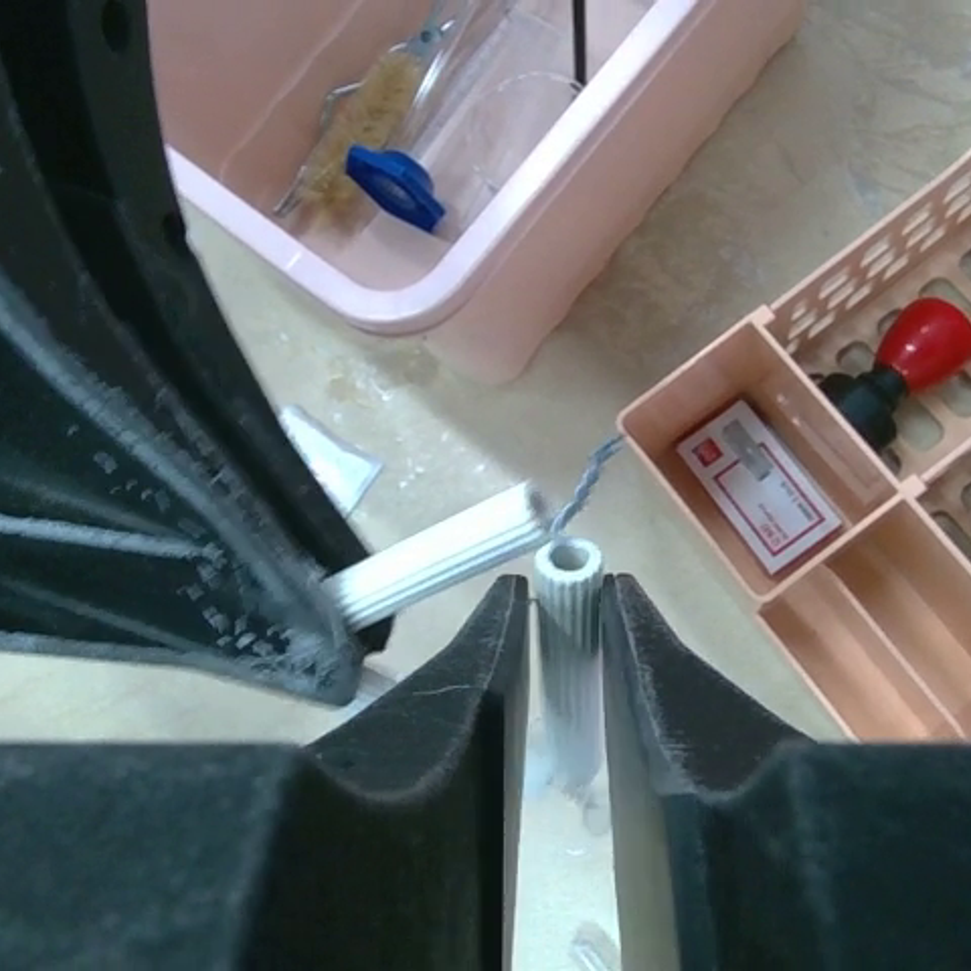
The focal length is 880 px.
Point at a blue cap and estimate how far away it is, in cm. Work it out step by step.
Pixel: (389, 172)
Opposite edges: (358, 146), (438, 221)
Span in the image = sqrt((438 - 358)**2 + (221 - 146)**2) = 110 px
Real span ~ 4.8 cm
Distance = focal length * real span / span in the image = 880 * 4.8 / 110 = 38.4 cm
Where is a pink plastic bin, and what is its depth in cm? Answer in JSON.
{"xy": [478, 284], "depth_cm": 27.9}
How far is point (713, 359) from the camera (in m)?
0.33
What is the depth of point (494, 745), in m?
0.10
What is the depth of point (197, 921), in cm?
3.2
